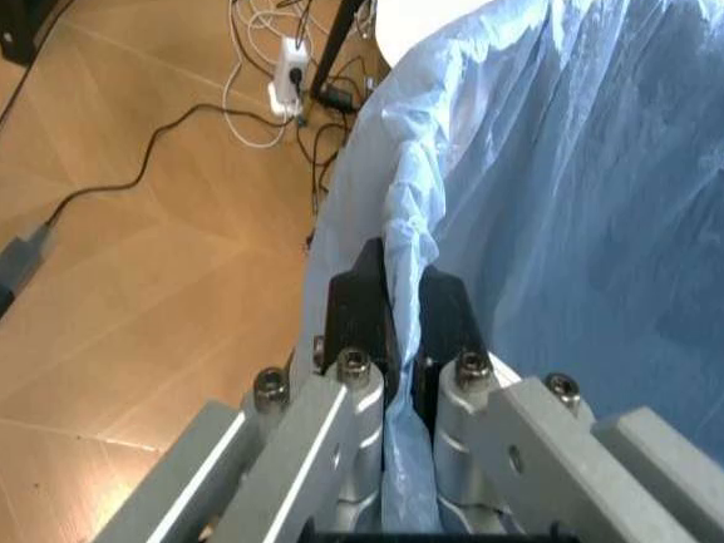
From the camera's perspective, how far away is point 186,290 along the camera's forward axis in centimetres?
90.4

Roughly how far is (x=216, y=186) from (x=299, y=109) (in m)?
0.327

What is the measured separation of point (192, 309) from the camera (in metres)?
0.892

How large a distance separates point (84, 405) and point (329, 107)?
903mm

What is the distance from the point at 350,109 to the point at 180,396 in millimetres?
829

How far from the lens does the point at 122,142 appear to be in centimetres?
98.3

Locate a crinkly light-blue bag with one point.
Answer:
[585,187]

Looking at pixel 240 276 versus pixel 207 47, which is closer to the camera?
pixel 240 276

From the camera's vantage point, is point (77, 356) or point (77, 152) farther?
point (77, 152)

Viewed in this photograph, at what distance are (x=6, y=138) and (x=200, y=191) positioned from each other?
411 millimetres

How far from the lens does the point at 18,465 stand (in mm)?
680

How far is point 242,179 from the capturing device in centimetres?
107.2

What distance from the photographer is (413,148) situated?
11.8 cm

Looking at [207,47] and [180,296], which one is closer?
[180,296]

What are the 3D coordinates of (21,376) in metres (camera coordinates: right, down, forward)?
(-0.622, 0.144, 0.729)

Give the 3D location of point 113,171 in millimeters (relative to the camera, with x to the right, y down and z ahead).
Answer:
(-590, -179, 946)

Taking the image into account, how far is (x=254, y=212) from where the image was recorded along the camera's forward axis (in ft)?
3.435

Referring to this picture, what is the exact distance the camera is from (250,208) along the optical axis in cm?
104.6
